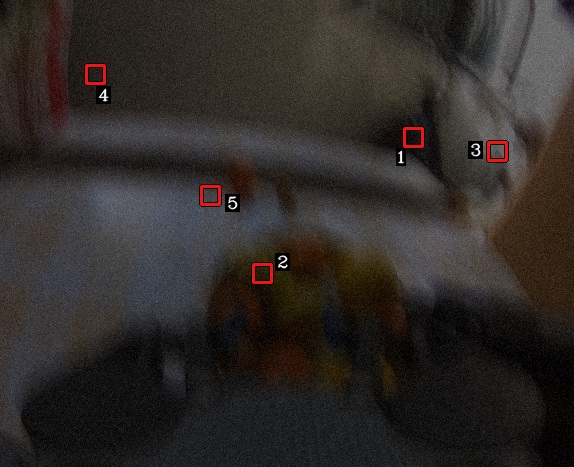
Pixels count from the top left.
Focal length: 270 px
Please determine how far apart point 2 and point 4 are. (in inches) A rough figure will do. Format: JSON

{"estimate_in": 73}

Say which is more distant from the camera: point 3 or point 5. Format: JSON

{"estimate": "point 3"}

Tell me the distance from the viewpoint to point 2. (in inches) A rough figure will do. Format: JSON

{"estimate_in": 8}

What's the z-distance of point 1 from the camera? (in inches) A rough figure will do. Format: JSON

{"estimate_in": 45}

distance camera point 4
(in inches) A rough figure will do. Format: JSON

{"estimate_in": 45}

